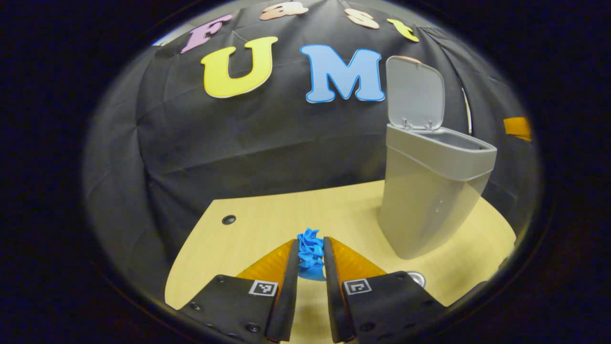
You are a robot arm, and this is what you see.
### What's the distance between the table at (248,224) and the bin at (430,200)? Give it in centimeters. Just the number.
47.7

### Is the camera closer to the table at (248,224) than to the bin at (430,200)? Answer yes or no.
no

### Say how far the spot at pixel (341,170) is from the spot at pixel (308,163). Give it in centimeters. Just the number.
15.5

